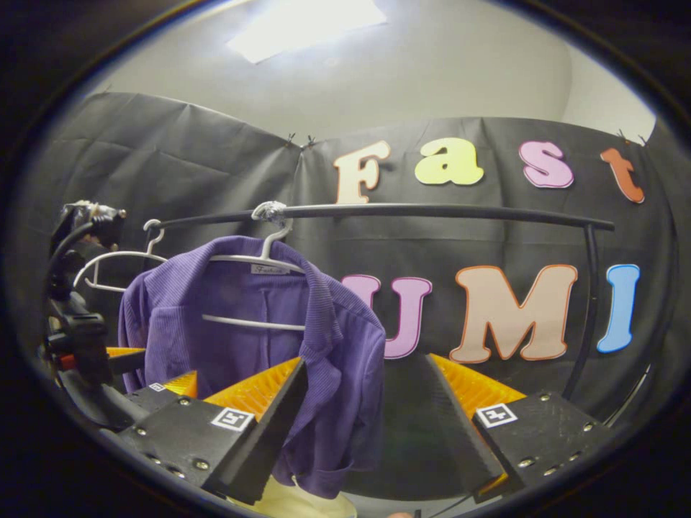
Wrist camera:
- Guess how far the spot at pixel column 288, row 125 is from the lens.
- Approx. 122 centimetres.
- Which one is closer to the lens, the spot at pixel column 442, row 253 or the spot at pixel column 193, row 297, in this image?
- The spot at pixel column 193, row 297.
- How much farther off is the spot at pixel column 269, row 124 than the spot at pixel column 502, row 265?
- Approx. 74 centimetres.
